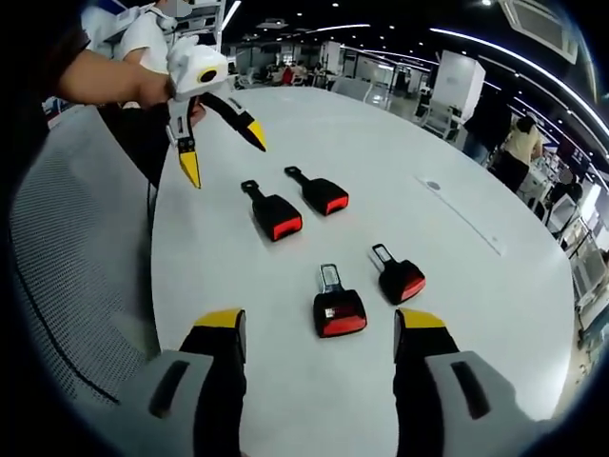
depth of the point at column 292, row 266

~260 millimeters.

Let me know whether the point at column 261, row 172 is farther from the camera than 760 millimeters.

No.

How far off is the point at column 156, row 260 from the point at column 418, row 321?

~317 millimeters.

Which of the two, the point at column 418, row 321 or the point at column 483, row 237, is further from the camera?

The point at column 483, row 237.

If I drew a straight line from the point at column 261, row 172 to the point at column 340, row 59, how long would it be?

~6159 millimeters.

